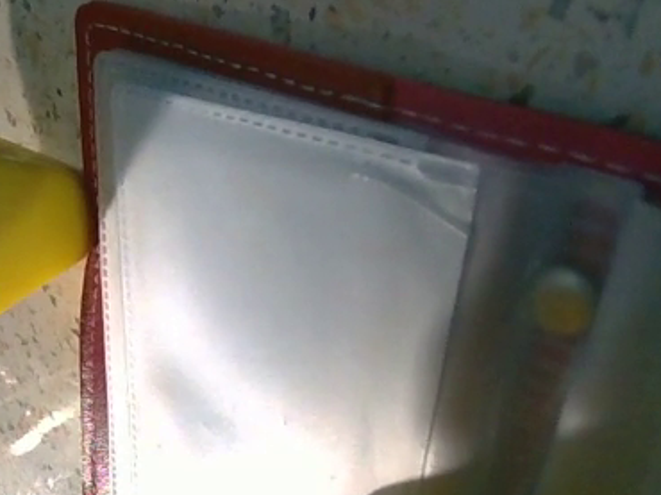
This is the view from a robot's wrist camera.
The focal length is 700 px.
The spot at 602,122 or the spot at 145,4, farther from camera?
That would be the spot at 145,4.
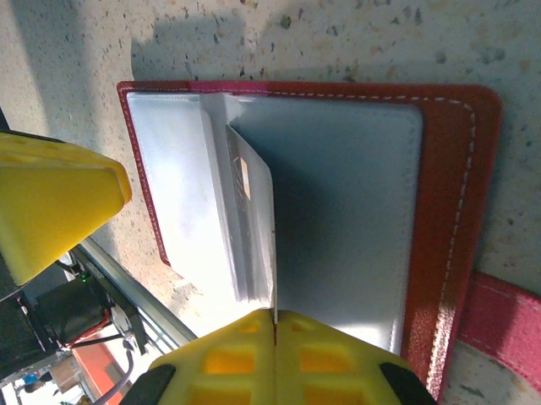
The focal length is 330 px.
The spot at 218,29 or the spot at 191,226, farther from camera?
That would be the spot at 191,226.
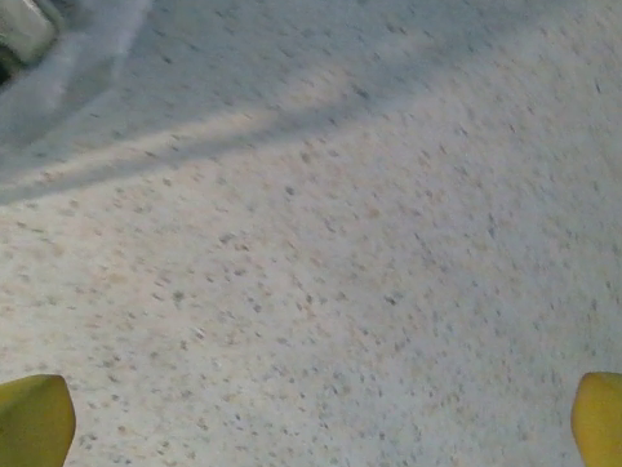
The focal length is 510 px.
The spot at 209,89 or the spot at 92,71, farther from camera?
That would be the spot at 209,89.
